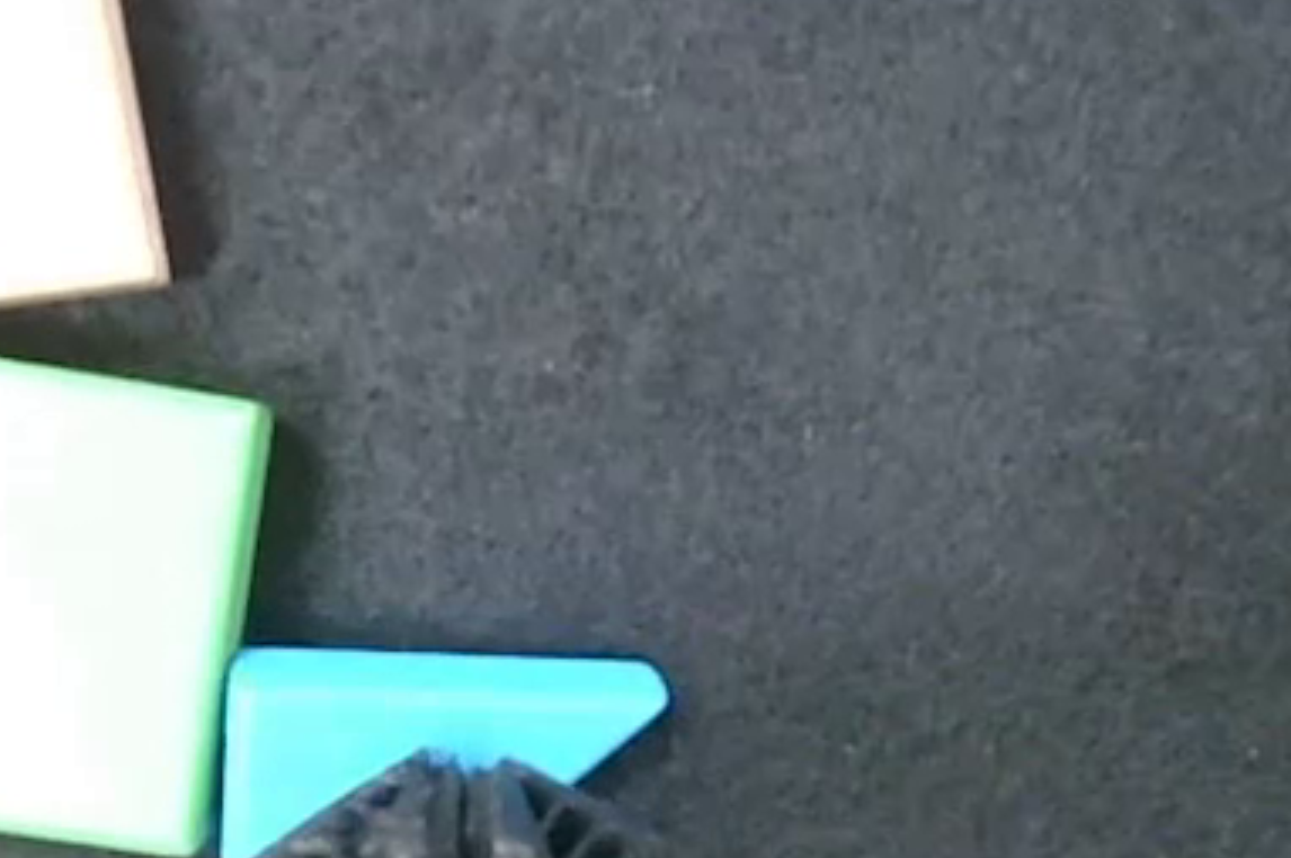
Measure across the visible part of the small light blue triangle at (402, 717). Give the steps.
Actual size ~ 3.4 cm
Endpoints: (221, 765), (629, 658)
Apparent size = sqrt((629 - 221)**2 + (765 - 658)**2) = 422 px
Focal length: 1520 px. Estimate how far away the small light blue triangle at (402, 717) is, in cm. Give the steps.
Distance = focal length * actual size / apparent size = 1520 * 3.4 / 422 = 12.2 cm
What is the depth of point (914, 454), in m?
0.13
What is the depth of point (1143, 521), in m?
0.13
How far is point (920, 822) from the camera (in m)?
0.13
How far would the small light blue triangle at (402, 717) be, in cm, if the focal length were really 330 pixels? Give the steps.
Distance = focal length * actual size / apparent size = 330 * 3.4 / 422 = 2.7 cm
